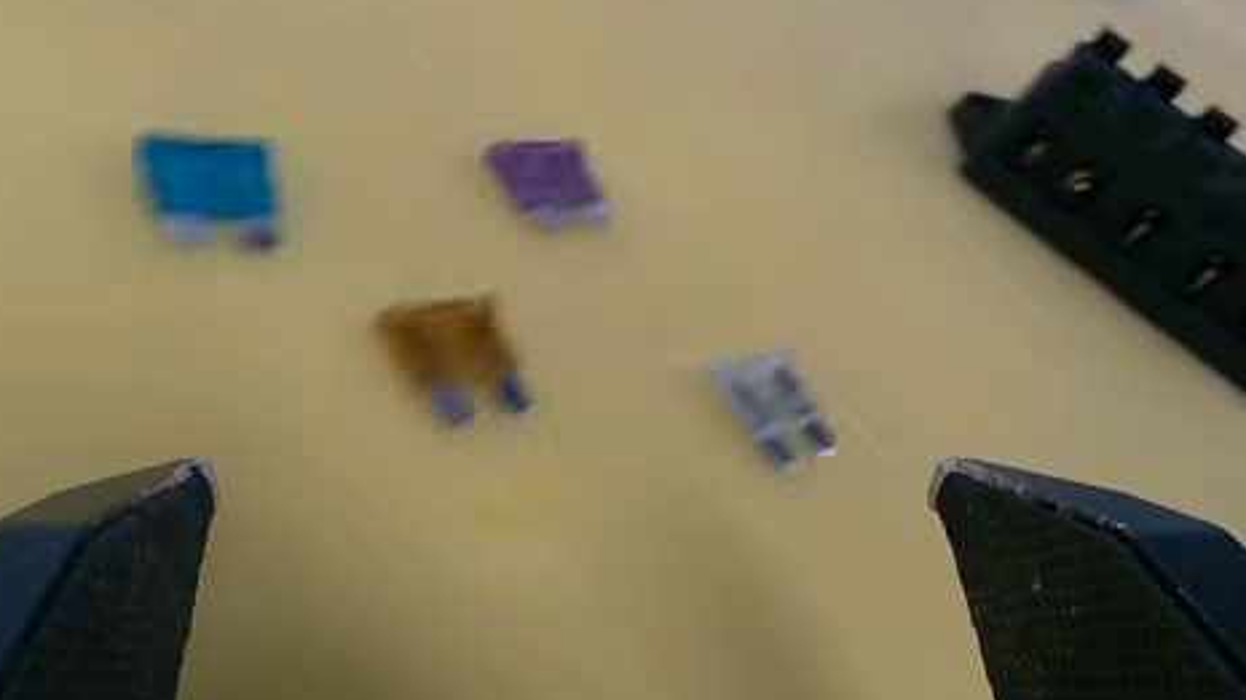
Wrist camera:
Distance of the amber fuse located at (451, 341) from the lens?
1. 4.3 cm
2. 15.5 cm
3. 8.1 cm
2. 15.5 cm
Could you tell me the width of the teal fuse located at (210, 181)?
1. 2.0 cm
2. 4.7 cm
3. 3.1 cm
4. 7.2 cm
1. 2.0 cm
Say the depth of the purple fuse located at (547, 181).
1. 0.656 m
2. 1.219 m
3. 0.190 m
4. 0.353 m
3. 0.190 m
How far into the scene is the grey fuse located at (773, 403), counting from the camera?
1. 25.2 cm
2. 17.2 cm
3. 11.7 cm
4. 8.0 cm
2. 17.2 cm
